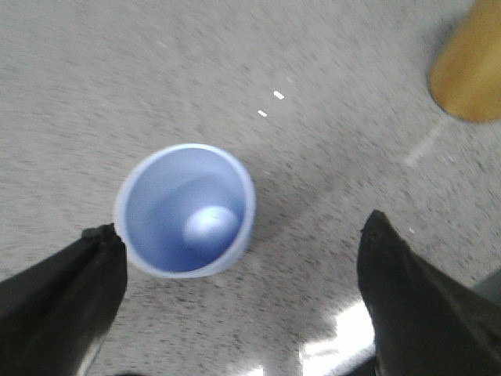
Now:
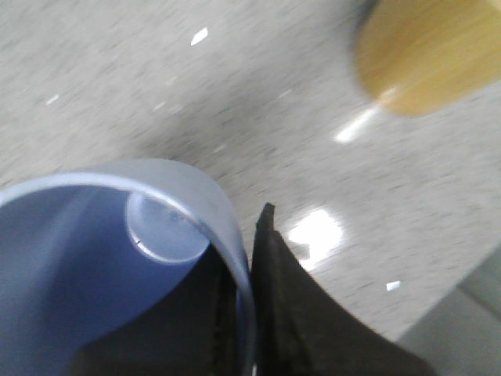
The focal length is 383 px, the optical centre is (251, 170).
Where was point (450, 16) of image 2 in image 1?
out of view
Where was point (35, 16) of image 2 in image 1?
[200, 22]
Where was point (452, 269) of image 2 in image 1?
out of view
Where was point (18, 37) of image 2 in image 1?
[186, 33]
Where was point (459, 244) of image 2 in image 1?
out of view
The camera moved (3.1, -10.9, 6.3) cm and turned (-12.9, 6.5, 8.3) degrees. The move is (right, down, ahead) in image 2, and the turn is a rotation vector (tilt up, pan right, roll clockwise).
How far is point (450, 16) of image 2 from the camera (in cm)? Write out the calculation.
In image 1: out of view, so can't triangulate
Depth by eye ≈ 15.2 cm
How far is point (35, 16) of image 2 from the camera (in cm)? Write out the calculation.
In image 1: (200, 22)
Lens distortion: small
Corrected for the turn = (200, 22) rotated by (12.9, -6.5, -8.3) degrees = (114, -80)
Parallax in y = -80 - 16 = -96 px
Pixels from centre = -80 - 170 = -250 px
Depth = (focal length × move down - pixels from centre × move ahead) / parallax = (383 × (-10.9) - (-250) × 6.3) / (-96) = (-4174.7 - (-1575)) / (-96) = -2599.7 / (-96) = 27.1 cm
